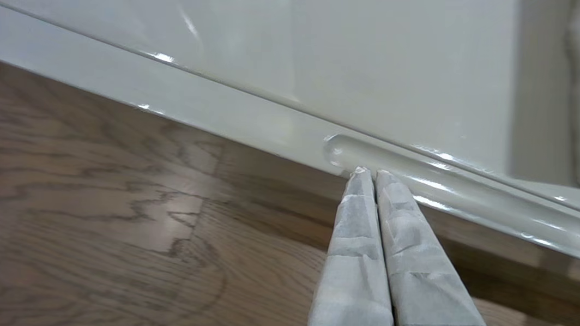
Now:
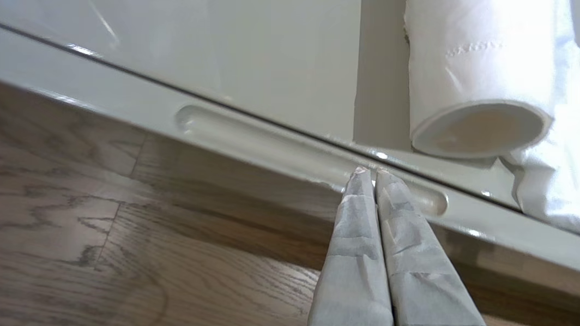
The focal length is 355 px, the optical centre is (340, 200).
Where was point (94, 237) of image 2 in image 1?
[181, 230]
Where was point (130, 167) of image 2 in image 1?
[212, 166]
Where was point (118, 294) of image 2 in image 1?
[201, 284]
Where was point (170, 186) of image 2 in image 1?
[249, 184]
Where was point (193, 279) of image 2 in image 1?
[268, 274]
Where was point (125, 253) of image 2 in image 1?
[208, 247]
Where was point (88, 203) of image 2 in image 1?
[177, 199]
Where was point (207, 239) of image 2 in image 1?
[282, 236]
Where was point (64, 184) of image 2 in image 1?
[157, 181]
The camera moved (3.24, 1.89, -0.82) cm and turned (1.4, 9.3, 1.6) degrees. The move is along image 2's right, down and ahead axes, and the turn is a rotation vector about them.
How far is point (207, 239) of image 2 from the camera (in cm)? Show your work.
Match in image 1: (282, 236)
Lens distortion: small
Corrected for the turn = (282, 236) rotated by (-1.4, -9.3, -1.6) degrees = (222, 249)
Disparity in x = 222 - 207 = 15 px
Pixels from centre = 222 - 340 = -118 px
Depth = (focal length · move right - pixels from centre · move ahead) / disparity = (355 · 3.24 - (-118) · (-0.82)) / 15 = (1150.2 - 96.76) / 15 = 1053.44 / 15 = 70.2 cm
